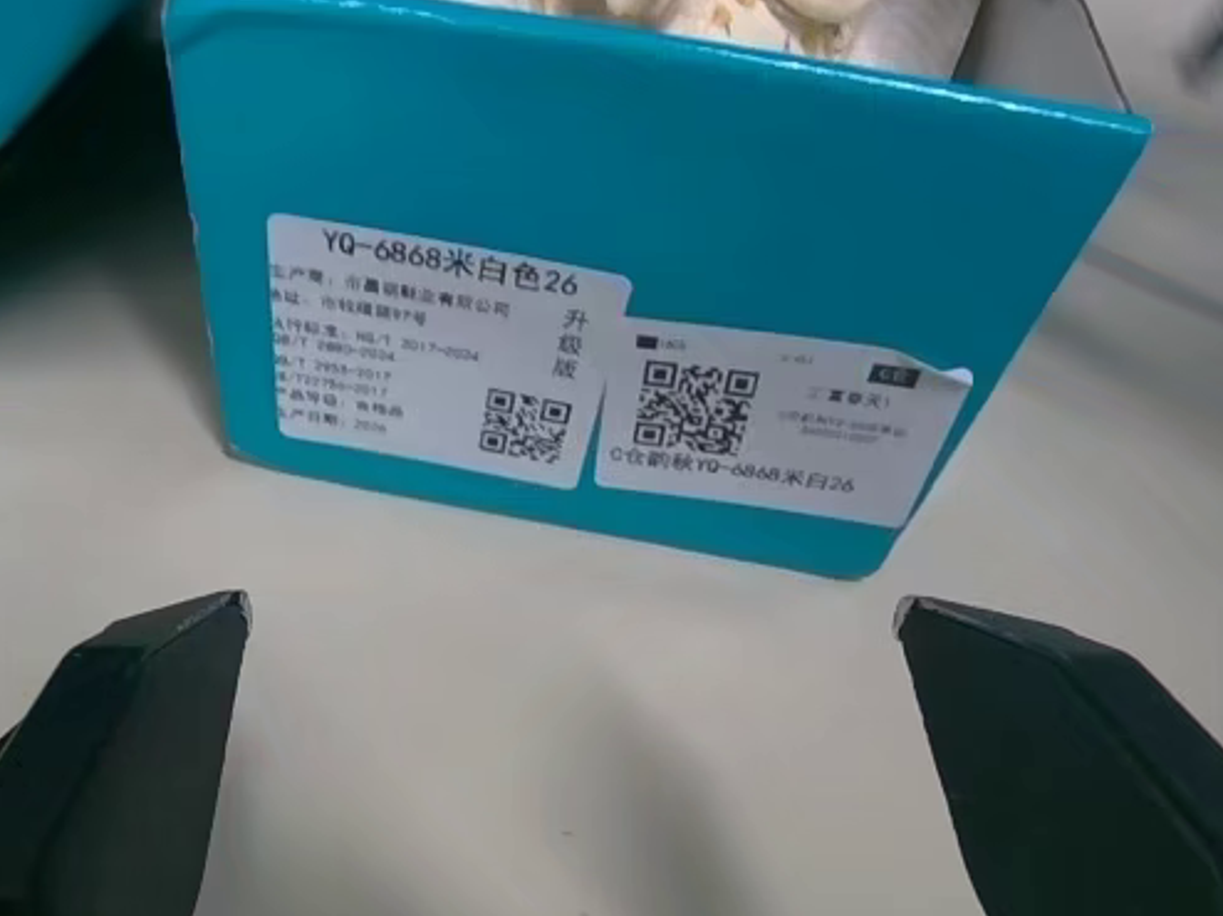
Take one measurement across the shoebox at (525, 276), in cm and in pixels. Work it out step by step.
Actual size ≈ 12.3 cm
Opposite edges: (201, 276), (1063, 276)
Size in the image = 1063 - 201 = 862 px
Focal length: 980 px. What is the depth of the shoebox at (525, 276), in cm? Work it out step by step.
Distance = focal length * actual size / size in the image = 980 * 12.3 / 862 = 14.0 cm
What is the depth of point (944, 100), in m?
0.114
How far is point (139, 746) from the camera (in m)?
0.072
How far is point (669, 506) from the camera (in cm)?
17.1
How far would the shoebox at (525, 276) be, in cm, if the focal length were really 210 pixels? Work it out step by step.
Distance = focal length * actual size / size in the image = 210 * 12.3 / 862 = 3.0 cm
